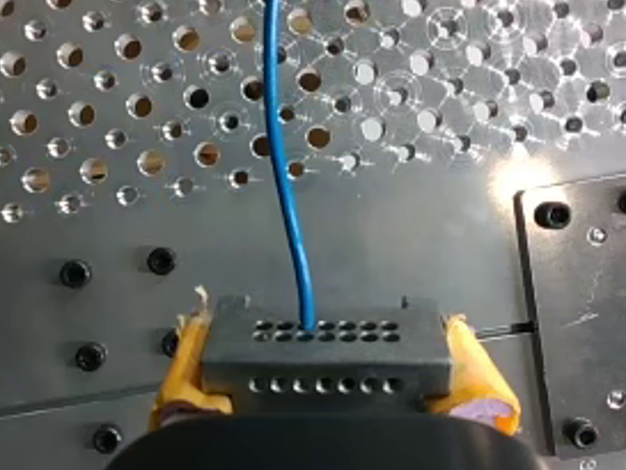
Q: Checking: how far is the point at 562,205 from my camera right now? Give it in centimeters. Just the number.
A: 24.3
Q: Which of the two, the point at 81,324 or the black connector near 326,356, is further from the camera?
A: point at 81,324
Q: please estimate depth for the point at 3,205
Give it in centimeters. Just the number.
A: 24.4
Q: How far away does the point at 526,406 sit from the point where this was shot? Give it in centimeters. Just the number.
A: 25.6
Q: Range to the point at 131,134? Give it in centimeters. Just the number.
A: 24.3
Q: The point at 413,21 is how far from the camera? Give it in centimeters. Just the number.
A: 24.3
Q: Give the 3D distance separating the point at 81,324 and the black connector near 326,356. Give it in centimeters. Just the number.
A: 16.1
